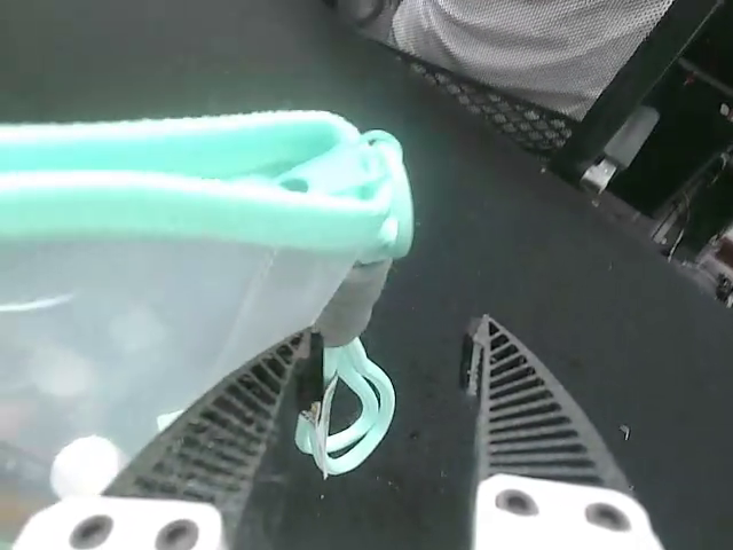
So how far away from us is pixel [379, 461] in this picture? 27.8 cm
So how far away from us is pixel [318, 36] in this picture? 50.3 cm
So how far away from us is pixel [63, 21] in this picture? 43.2 cm
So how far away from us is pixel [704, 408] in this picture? 34.3 cm
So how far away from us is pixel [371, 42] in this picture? 51.7 cm
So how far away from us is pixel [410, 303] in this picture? 34.2 cm
